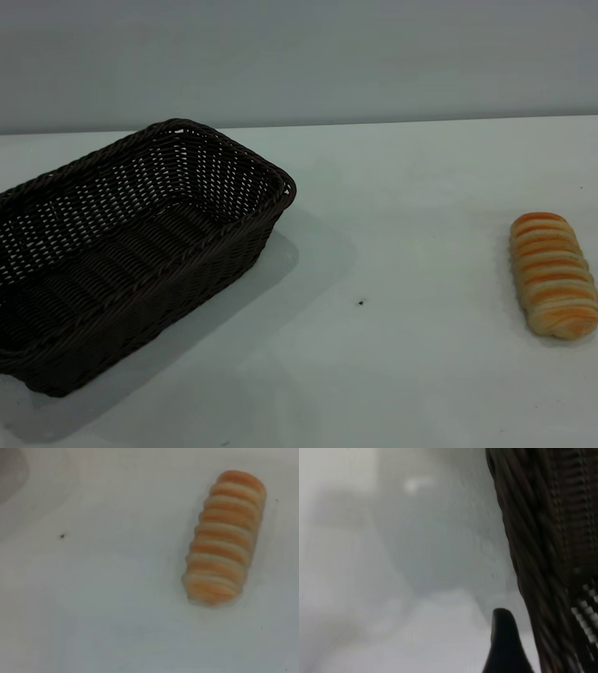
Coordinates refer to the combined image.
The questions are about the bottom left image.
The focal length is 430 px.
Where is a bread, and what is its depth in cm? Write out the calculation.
Pixel: (224, 537)
Endpoints: (205, 604), (245, 472)
Size in pixels = √((245 − 205)² + (604 − 472)²) = 138 px
True size ≈ 14.4 cm
Distance = focal length × true size / size in pixels = 430 × 14.4 / 138 = 44.9 cm
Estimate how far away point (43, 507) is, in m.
0.50
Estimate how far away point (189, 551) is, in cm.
43.7
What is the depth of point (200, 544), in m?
0.43
